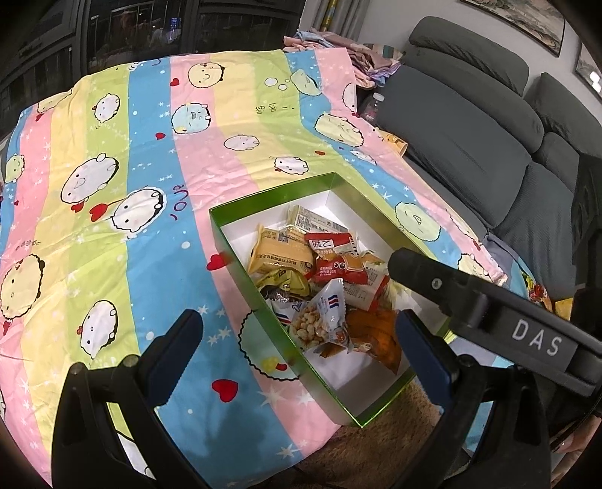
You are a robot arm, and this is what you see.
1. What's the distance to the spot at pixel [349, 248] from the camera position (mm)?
277 millimetres
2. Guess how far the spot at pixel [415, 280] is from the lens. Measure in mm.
100 millimetres
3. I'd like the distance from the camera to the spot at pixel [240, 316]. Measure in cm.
24.6 centimetres
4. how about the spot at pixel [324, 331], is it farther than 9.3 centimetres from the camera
Yes
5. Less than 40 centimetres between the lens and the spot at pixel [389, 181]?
No
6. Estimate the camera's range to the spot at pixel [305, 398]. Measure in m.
0.199 metres
